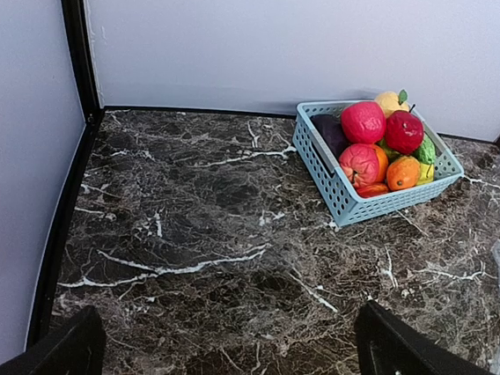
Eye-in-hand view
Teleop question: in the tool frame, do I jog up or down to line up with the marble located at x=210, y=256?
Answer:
down
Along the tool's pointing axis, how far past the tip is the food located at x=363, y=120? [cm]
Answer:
35.9
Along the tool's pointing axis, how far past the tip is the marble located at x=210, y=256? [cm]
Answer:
24.4
